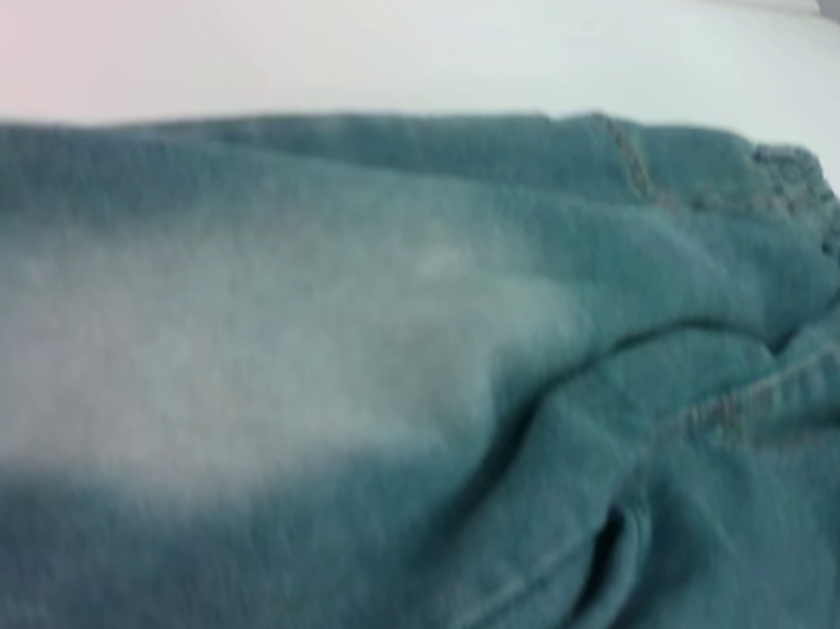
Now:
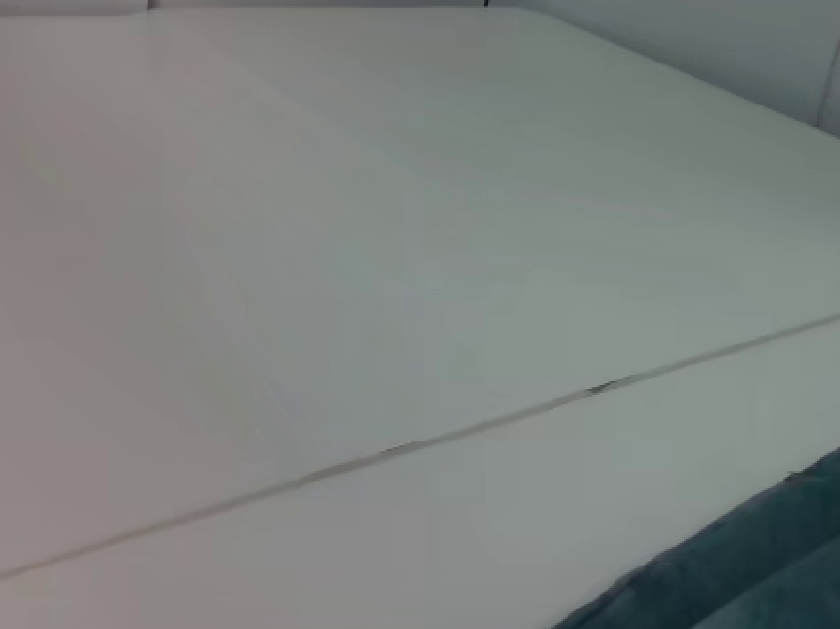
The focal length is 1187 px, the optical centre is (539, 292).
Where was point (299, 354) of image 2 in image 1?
out of view
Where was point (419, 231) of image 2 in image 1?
out of view
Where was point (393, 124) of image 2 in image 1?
out of view
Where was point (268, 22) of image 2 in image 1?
out of view
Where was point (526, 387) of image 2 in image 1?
out of view
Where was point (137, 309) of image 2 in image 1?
out of view
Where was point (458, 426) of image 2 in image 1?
out of view
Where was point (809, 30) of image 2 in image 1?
out of view
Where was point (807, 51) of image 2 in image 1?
out of view
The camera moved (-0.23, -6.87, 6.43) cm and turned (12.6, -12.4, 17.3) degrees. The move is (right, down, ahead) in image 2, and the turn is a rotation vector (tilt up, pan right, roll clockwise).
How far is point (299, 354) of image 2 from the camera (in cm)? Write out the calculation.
In image 1: out of view, so can't triangulate
Depth by eye ≈ 49.6 cm
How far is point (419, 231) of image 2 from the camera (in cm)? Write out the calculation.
In image 1: out of view, so can't triangulate
Depth by eye ≈ 63.8 cm
